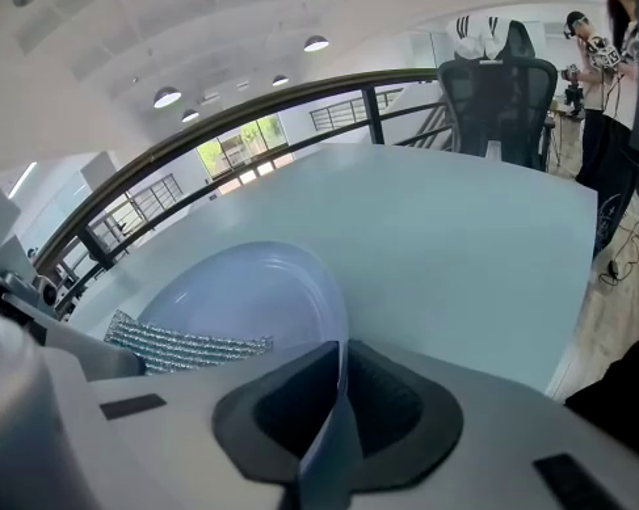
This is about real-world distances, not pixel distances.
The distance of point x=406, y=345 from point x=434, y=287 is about 6.0 centimeters.
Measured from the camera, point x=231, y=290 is 21.3 centimeters away.
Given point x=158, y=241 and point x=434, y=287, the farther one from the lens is point x=158, y=241.
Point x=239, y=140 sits 585.4 centimeters from the camera.
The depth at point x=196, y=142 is 61.8 centimeters.
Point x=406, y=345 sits 13.3 centimeters from the camera.
